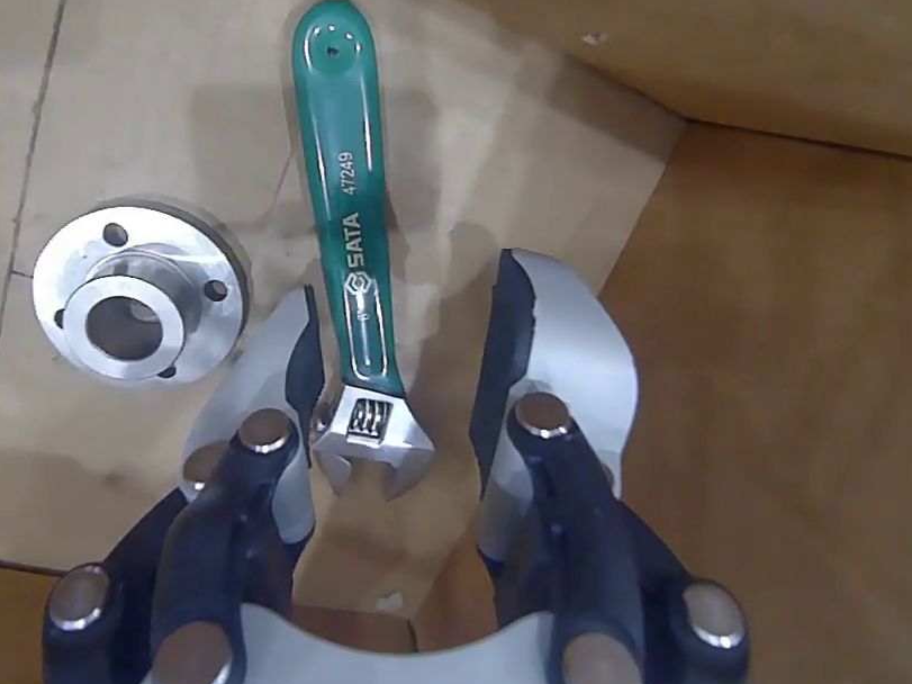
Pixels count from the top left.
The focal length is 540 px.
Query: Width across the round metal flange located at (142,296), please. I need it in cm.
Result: ~5.7 cm
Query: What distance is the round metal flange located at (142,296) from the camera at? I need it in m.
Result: ~0.138 m
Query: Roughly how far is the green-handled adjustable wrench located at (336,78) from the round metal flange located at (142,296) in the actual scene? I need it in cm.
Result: ~7.4 cm
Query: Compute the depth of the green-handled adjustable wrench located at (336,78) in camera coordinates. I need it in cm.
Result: ~13.2 cm
